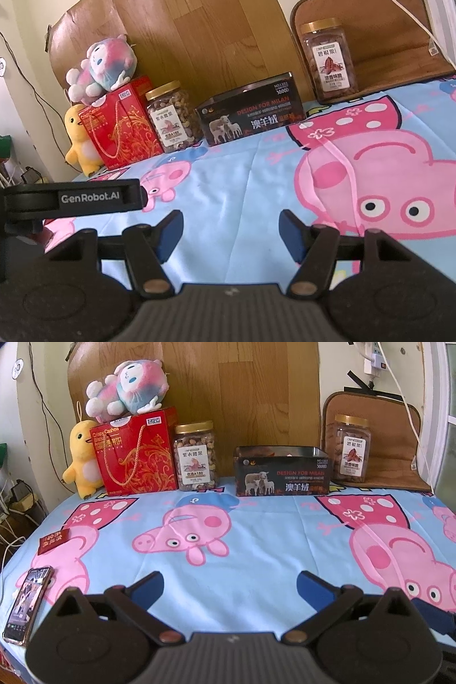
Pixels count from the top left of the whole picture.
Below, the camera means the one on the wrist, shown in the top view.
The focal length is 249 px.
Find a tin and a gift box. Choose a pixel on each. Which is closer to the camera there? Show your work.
Tin: at (253, 118), depth ≈ 45.2 cm
Gift box: at (121, 128), depth ≈ 57.5 cm
Depths: 45.2 < 57.5
Closer to the camera: tin
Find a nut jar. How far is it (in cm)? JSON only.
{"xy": [173, 120], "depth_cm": 53.5}
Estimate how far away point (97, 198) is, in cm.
11.3
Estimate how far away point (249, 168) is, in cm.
34.4
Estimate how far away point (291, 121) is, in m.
0.439
